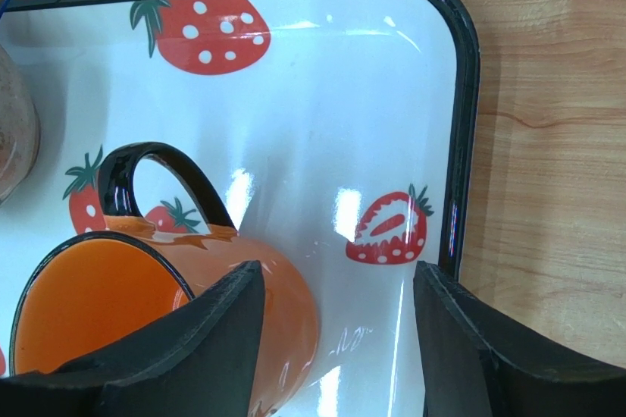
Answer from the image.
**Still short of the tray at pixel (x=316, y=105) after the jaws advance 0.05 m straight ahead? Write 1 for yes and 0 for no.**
1

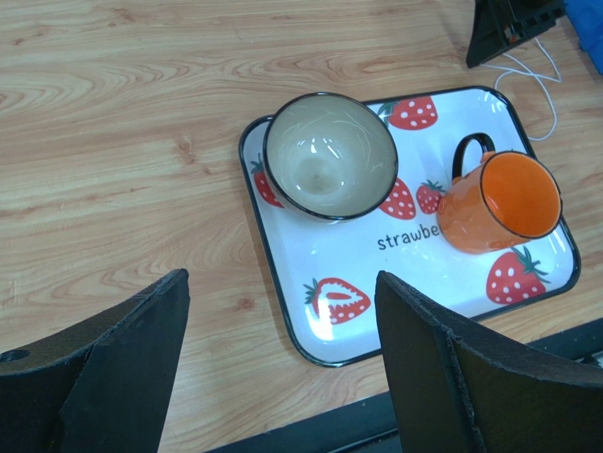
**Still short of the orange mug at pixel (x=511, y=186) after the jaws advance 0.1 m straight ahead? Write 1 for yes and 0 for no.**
1

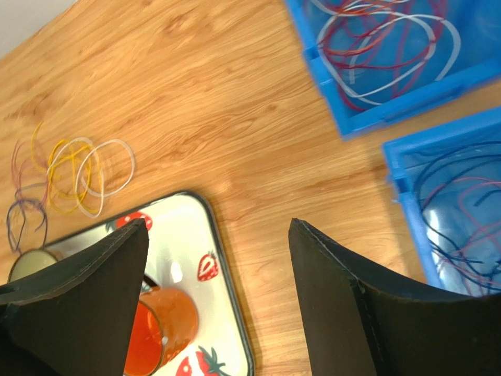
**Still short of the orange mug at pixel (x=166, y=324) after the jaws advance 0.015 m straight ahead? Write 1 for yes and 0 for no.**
1

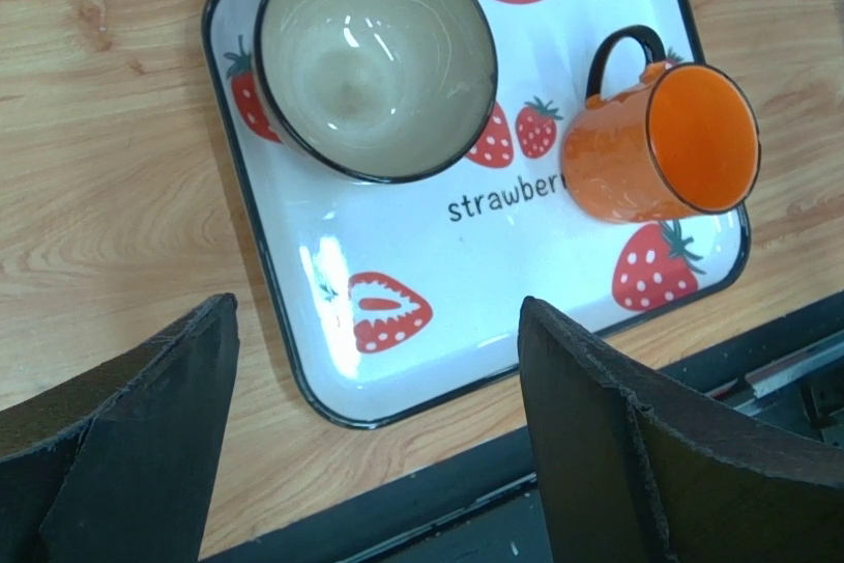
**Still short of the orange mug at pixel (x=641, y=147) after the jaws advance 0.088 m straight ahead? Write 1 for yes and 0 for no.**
1

